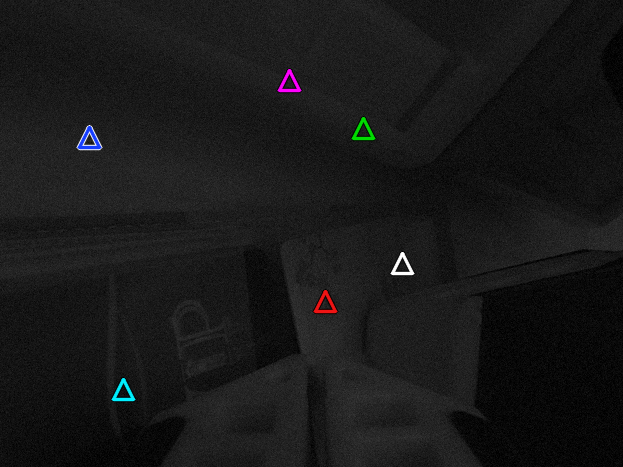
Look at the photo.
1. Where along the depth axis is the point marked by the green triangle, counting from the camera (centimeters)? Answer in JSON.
{"result_cm": 8.3}
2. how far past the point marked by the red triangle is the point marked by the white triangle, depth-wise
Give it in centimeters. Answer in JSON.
{"result_cm": 2.4}
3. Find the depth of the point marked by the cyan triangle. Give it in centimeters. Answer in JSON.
{"result_cm": 7.2}
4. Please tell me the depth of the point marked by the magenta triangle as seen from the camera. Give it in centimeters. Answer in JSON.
{"result_cm": 7.1}
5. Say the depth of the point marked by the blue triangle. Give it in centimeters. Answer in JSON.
{"result_cm": 8.1}
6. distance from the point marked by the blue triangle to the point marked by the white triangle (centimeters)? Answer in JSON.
{"result_cm": 9.5}
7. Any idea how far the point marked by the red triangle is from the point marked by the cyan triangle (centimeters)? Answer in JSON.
{"result_cm": 5.1}
